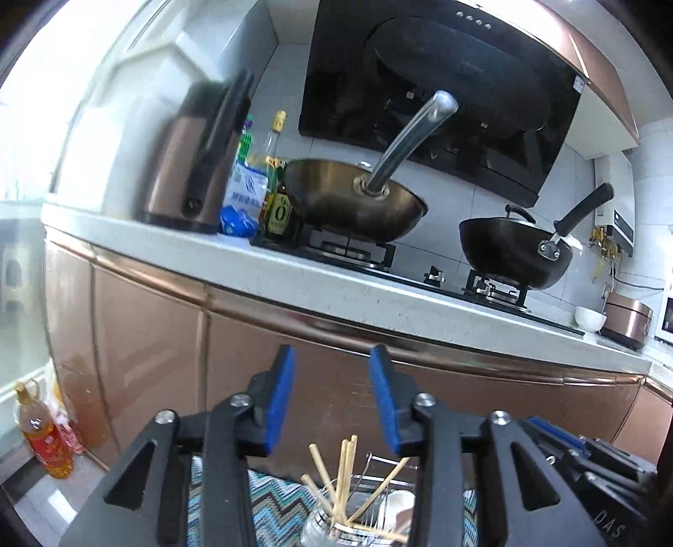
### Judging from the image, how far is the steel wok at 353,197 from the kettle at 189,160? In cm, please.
28.0 cm.

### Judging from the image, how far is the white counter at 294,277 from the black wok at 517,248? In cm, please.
45.7 cm.

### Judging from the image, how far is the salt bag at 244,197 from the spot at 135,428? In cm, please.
53.6 cm.

